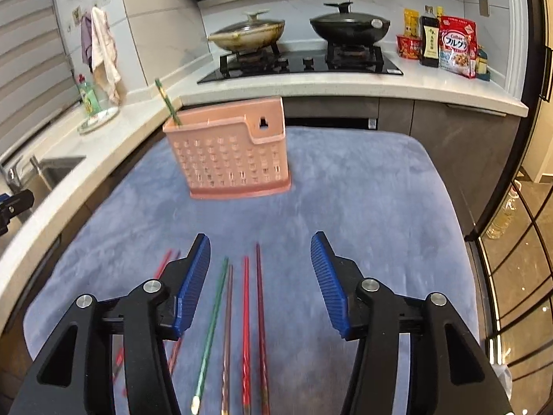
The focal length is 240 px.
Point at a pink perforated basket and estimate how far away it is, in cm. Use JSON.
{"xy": [229, 149], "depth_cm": 36.3}
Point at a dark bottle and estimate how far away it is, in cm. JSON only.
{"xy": [428, 59], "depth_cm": 72.9}
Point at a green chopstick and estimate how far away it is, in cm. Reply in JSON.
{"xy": [203, 368], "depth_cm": 20.7}
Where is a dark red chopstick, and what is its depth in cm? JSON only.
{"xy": [258, 249], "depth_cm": 33.4}
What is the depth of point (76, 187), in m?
0.44
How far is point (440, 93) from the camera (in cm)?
55.4
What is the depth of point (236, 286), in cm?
29.2
